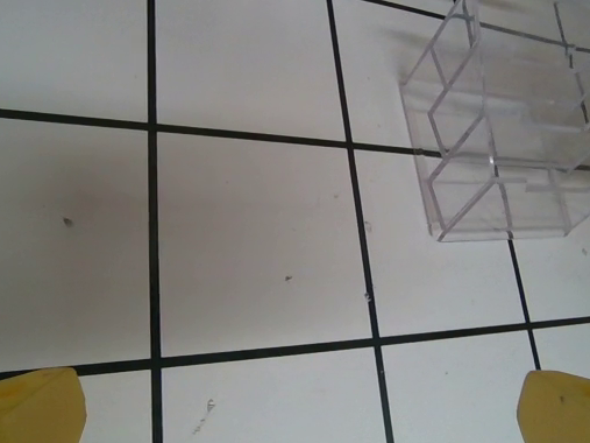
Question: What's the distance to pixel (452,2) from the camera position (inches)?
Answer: ~12.2 inches

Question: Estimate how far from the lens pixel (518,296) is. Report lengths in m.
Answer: ~0.257 metres

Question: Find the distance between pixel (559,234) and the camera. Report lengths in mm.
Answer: ~285 millimetres

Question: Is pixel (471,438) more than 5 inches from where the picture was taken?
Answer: Yep

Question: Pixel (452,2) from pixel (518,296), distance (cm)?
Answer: ~19.8 centimetres

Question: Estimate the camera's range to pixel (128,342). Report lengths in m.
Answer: ~0.175 metres

